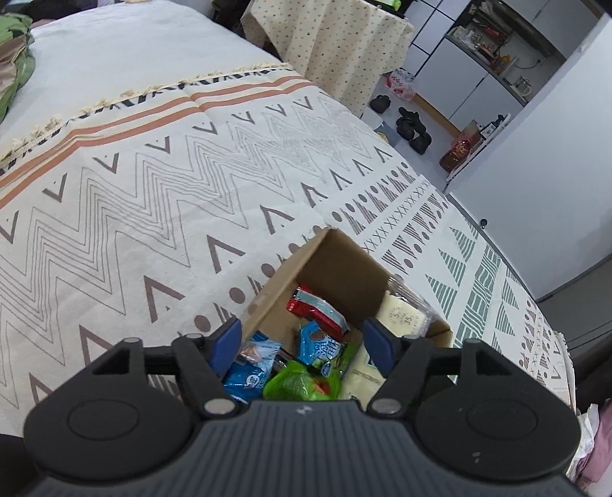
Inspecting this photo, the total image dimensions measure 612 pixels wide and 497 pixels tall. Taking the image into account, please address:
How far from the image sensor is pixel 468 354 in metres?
0.078

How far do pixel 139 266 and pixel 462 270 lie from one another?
50.2 centimetres

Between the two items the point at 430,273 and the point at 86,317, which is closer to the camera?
the point at 86,317

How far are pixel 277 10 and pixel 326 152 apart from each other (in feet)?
1.647

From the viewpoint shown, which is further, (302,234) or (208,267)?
(302,234)

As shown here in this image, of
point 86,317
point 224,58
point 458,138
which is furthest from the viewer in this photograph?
point 458,138

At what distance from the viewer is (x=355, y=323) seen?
0.293 m

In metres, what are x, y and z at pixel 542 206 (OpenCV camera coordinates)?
(1.262, -0.254, 1.092)

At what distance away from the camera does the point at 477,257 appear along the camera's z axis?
504 millimetres

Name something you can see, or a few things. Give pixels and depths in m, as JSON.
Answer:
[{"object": "brown cardboard box", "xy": [337, 264], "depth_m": 0.254}, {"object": "pale yellow pack", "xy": [402, 317], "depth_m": 0.220}]

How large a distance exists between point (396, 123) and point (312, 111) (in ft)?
4.857

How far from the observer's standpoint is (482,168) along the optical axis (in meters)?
1.247

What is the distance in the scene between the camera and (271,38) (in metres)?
0.655

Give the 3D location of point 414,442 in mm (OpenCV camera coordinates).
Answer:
(23, 40, 47)

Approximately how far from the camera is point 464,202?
142.3 centimetres

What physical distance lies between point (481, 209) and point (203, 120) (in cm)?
151.6

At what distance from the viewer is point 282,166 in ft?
1.326

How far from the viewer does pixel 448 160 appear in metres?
1.642
